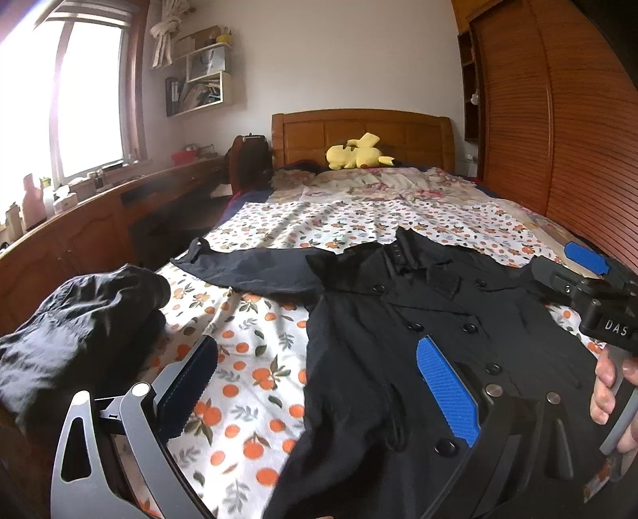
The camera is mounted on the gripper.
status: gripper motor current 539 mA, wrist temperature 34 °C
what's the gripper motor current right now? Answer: 539 mA
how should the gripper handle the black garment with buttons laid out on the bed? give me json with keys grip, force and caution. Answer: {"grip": "pinch the fabric at an edge or shoulder seam", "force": "light but firm", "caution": "avoid pulling on the buttons or catching the bedsheet underneath"}
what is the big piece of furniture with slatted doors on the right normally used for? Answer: it's a wardrobe, normally used for storing clothes.
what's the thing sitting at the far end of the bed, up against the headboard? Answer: it's a yellow plush toy.
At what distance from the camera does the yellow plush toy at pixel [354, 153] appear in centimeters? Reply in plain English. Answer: About 159.9cm.
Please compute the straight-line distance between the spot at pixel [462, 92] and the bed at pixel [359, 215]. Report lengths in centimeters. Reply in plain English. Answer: 185.1cm
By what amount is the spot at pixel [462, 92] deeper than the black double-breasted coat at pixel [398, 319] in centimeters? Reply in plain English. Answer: Looks like 108.6cm.
